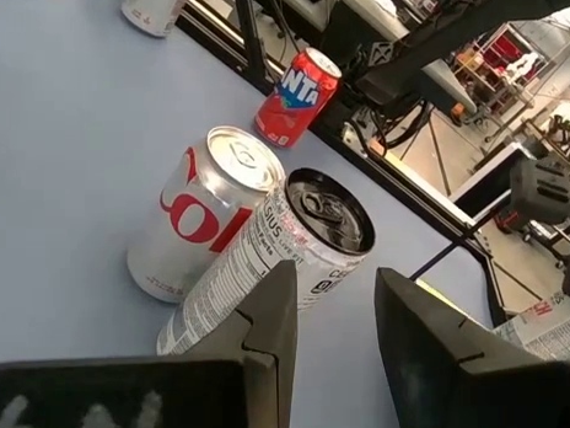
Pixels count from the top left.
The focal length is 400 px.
distance from the Coke can at (x=209, y=214) to the surface at (x=211, y=282) is roughly 4.1 centimetres
In this image, the depth of the black-topped white can at (x=318, y=233) is roughly 17.9 centimetres.
The Coke can at (x=209, y=214) is at a depth of 23.8 centimetres.
